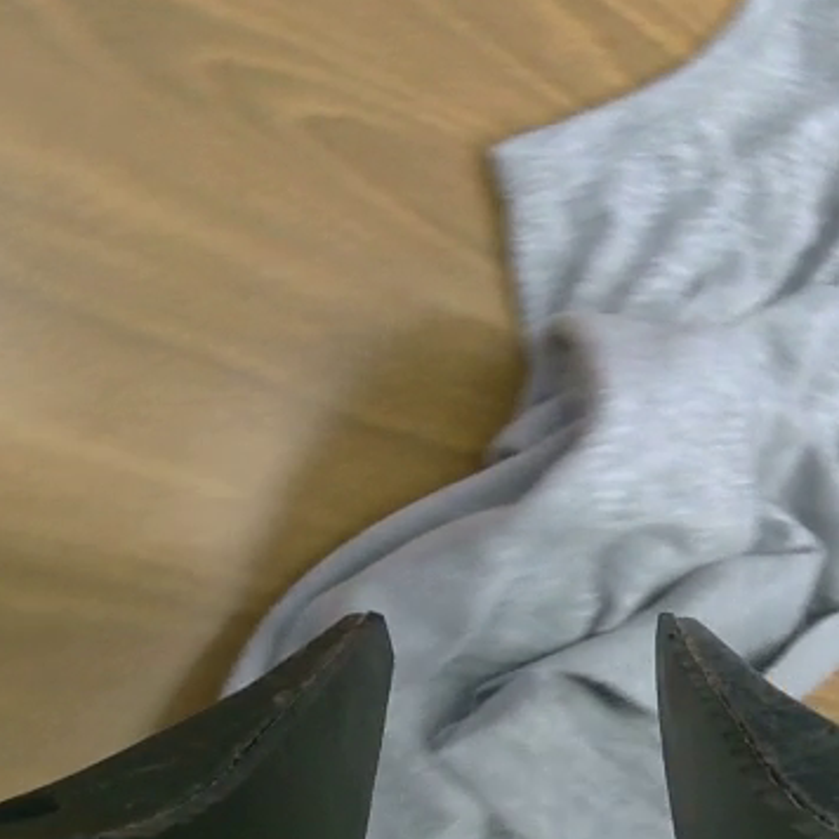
To reach the grey cloth located at (778,262), the hand has to go right.
